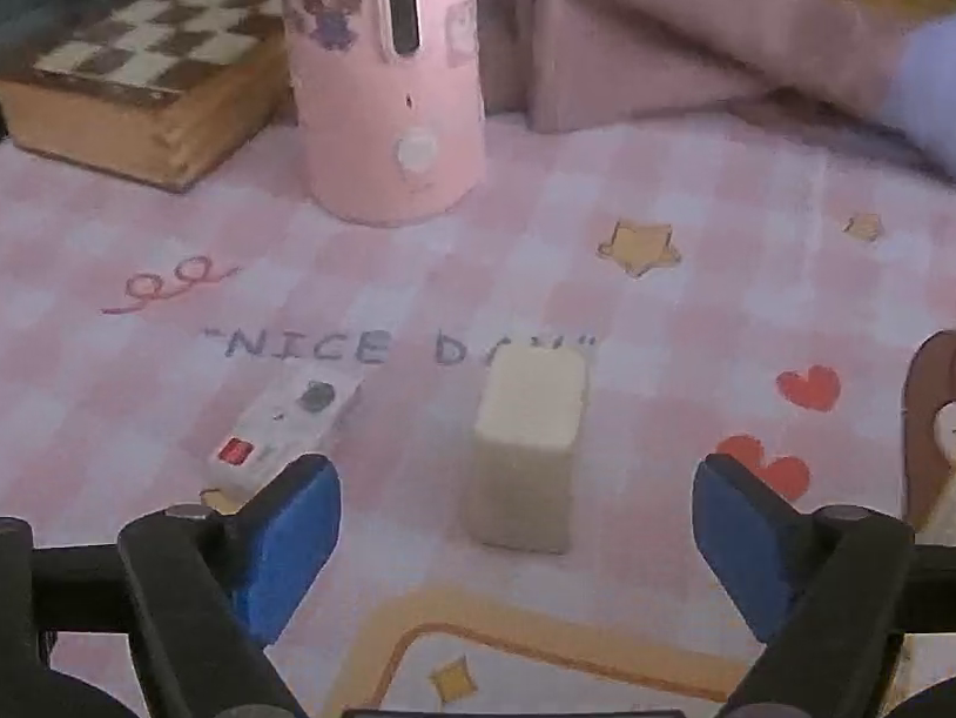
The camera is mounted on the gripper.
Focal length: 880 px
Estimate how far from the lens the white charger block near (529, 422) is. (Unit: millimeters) That's 245 millimeters.
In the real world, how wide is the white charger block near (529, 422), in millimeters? Close to 28 millimeters.
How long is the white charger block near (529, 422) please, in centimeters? Best guess, 6.5 centimeters.
